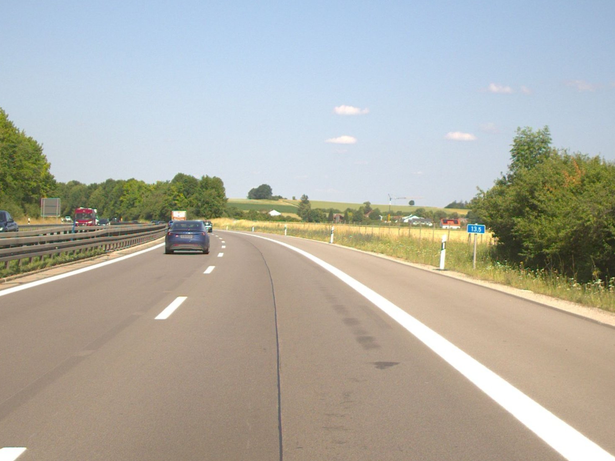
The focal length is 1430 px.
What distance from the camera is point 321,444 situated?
32.0 ft

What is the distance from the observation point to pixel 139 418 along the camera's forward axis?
425 inches

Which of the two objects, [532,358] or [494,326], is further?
[494,326]

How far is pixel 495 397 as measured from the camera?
1218 cm

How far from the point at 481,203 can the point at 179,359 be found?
3308cm

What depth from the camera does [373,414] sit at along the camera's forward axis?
35.9 ft

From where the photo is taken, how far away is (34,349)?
53.8 ft

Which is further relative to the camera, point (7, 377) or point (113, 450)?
point (7, 377)

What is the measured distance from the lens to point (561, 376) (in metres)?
14.0

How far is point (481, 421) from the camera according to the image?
10.8 metres

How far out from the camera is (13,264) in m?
37.0

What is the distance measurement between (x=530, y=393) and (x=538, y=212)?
29.1 meters

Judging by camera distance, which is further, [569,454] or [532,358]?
[532,358]

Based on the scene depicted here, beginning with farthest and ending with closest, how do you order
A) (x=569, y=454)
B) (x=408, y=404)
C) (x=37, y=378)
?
(x=37, y=378)
(x=408, y=404)
(x=569, y=454)

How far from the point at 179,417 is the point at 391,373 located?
3716mm

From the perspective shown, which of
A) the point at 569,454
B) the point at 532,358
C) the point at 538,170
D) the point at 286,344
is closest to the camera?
the point at 569,454

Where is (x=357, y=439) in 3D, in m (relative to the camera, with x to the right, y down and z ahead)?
(0.34, 1.43, 9.86)

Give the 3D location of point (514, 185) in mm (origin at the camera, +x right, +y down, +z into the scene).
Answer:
(6512, -1417, 45024)

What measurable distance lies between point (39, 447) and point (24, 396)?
271 cm

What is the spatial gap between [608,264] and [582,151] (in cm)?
943

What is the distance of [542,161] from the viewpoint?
46508 millimetres

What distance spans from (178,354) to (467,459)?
7.17 m

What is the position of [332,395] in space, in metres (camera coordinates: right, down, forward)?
(0.22, 1.39, 12.21)
